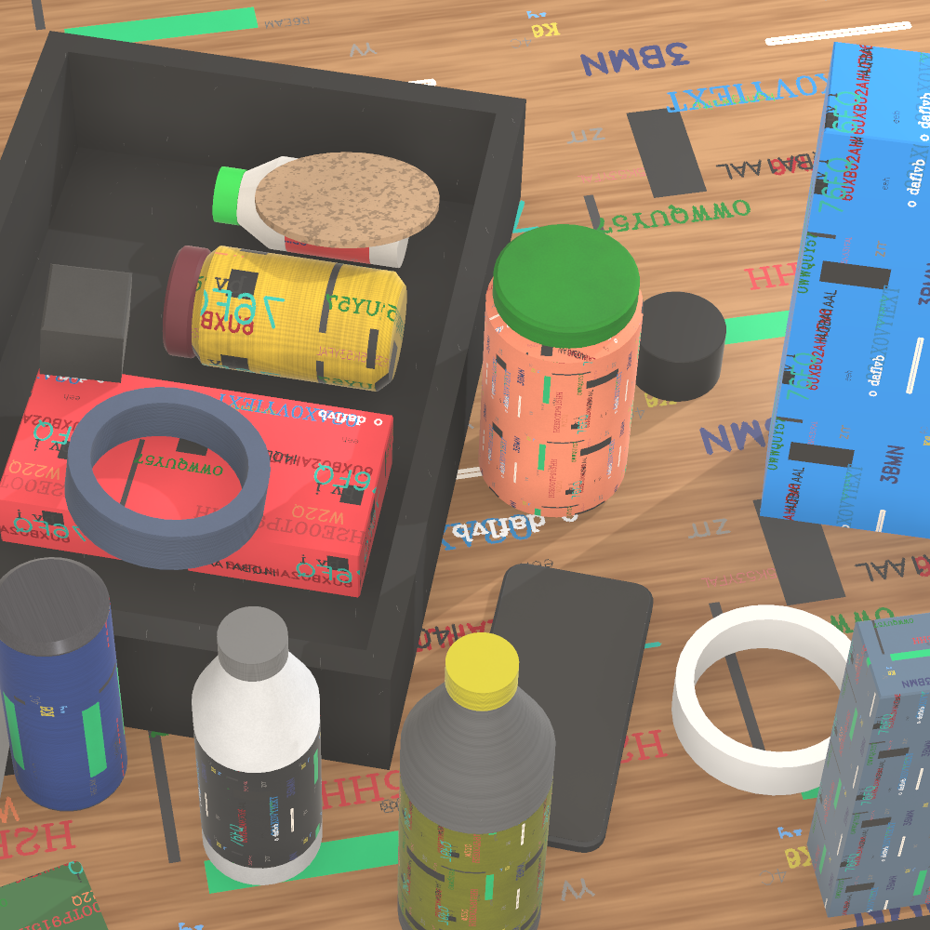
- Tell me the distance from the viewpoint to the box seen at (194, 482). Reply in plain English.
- The estimated depth of the box seen at (194, 482) from the camera is 1.47 m.
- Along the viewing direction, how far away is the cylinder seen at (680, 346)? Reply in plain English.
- The distance between the camera and the cylinder seen at (680, 346) comes out to 1.55 m.
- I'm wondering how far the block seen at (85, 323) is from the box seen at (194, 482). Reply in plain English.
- The 3D distance between the box seen at (194, 482) and the block seen at (85, 323) comes to 0.10 m.
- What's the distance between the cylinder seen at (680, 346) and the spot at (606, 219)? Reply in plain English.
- Straight-line distance, the cylinder seen at (680, 346) to the spot at (606, 219): 0.13 m.
